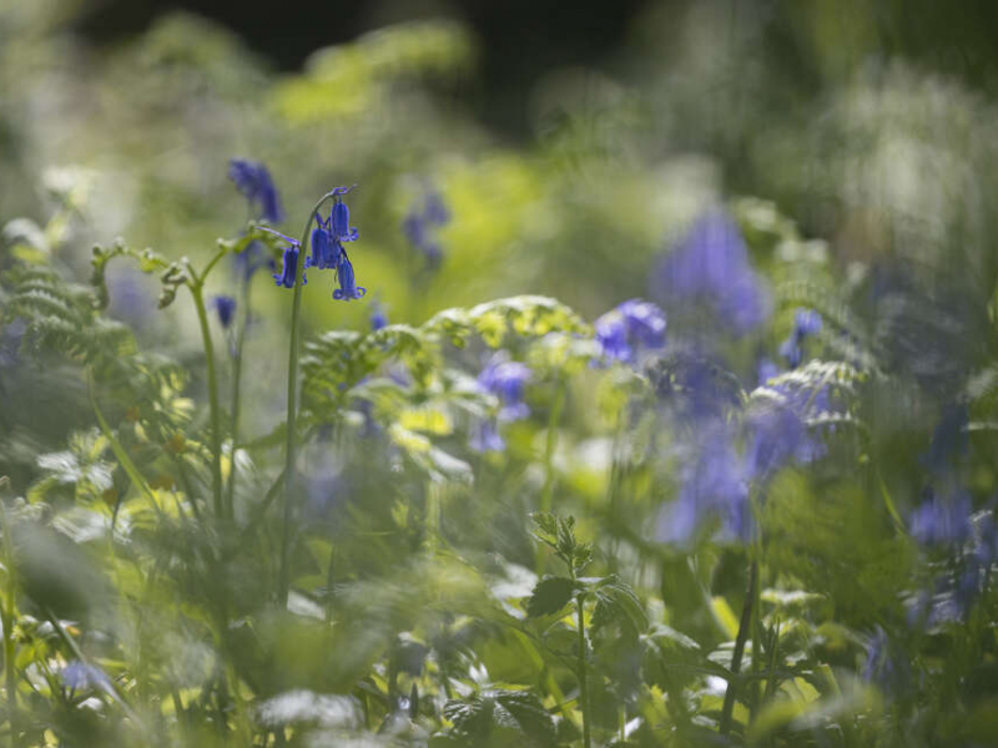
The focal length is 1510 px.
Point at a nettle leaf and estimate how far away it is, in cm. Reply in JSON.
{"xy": [618, 607], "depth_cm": 72.7}
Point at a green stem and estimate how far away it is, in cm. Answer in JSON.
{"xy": [292, 405], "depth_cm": 74.8}
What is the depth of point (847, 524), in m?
0.76
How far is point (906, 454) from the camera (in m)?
0.89
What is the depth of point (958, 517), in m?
0.80
